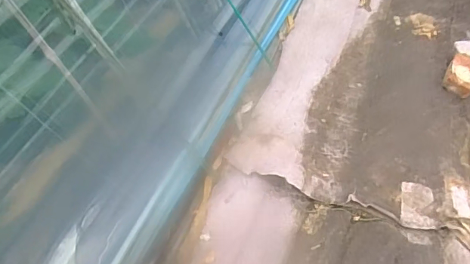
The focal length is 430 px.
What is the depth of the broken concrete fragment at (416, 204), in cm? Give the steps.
Edge pixels: (418, 183), (418, 228)
True span ≈ 15.8 cm
Apparent span = 228 - 183 = 45 px
Depth = focal length × true span / apparent span = 430 × 15.8 / 45 = 151.0 cm
